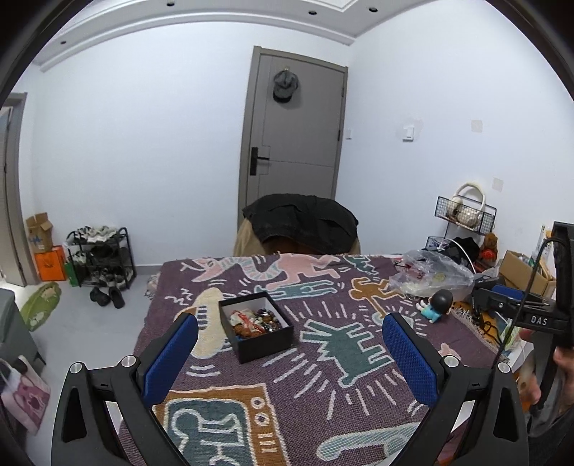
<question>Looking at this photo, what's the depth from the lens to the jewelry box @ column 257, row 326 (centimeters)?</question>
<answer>38.6</answer>
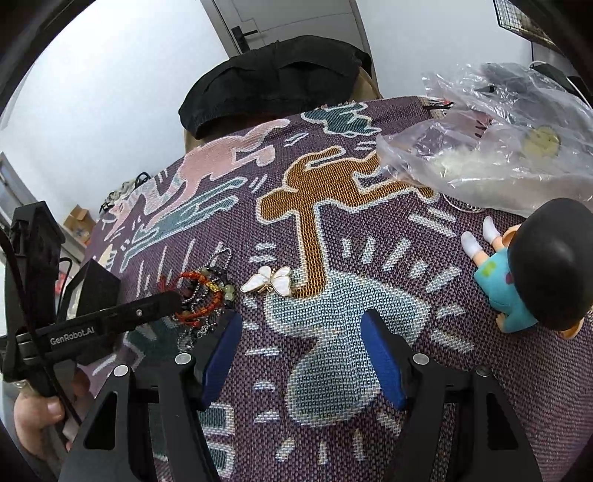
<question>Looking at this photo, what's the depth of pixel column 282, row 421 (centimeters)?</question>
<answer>11.3</answer>
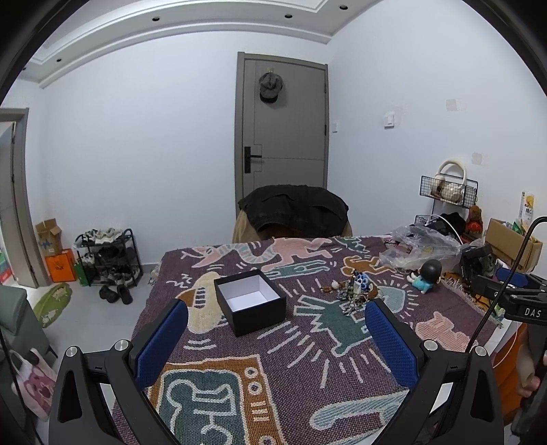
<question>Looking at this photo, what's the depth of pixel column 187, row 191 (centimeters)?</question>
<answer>169.6</answer>
